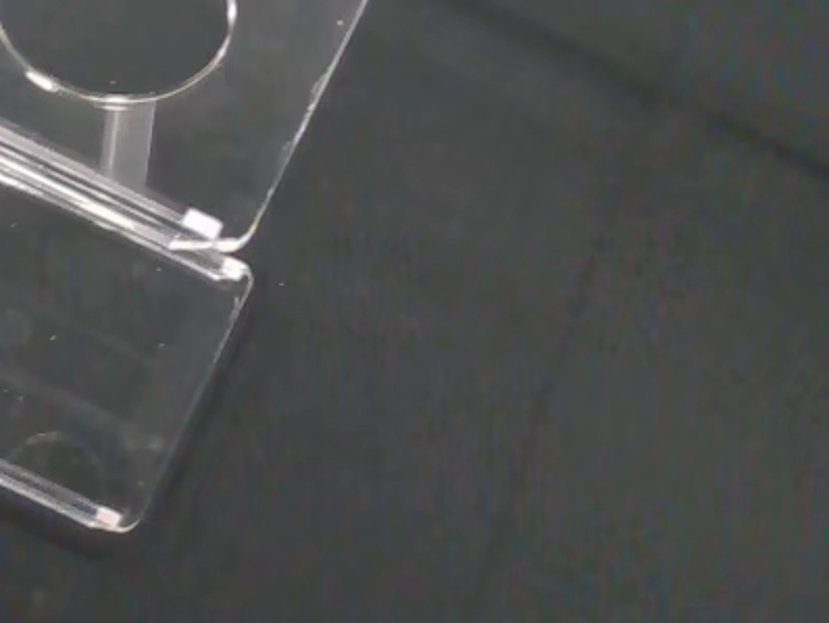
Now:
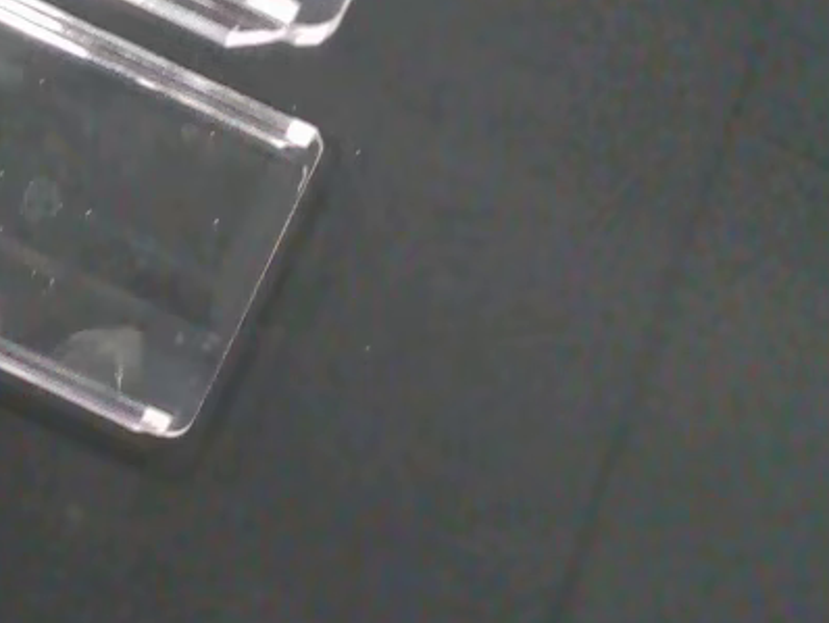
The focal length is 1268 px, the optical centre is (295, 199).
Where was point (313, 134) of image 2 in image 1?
[244, 269]
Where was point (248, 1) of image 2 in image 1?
[184, 221]
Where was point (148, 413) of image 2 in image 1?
[102, 511]
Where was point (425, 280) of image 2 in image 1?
[337, 393]
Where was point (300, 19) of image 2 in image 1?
[223, 234]
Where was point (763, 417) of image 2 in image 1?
[620, 510]
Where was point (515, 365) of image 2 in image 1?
[412, 466]
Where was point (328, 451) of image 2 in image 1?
[252, 541]
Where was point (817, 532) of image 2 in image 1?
[664, 608]
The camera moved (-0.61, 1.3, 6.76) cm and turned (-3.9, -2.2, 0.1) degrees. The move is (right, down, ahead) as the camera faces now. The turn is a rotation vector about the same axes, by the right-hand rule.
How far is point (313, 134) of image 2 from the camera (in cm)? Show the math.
Same point in image 1: (244, 269)
Lens distortion: small
Corrected for the turn = (244, 269) rotated by (3.9, 2.2, -0.1) degrees = (293, 183)
Parallax in y = 183 - 134 = 49 px
Pixels from centre = 183 - 199 = -16 px
Depth = (focal length * move down - pixels from centre * move ahead) / parallax = (1268 * 1.3 - (-16) * 6.76) / 49 = (1648.4 - (-108.16)) / 49 = 1756.56 / 49 = 35.8 cm
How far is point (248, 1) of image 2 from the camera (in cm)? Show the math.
Same point in image 1: (184, 221)
Lens distortion: small
Corrected for the turn = (184, 221) rotated by (3.9, 2.2, -0.1) degrees = (233, 135)
Parallax in y = 135 - 1 = 134 px
Pixels from centre = 135 - 199 = -64 px
Depth = (focal length * move down - pixels from centre * move ahead) / parallax = (1268 * 1.3 - (-64) * 6.76) / 134 = (1648.4 - (-432.64)) / 134 = 2081.04 / 134 = 15.5 cm
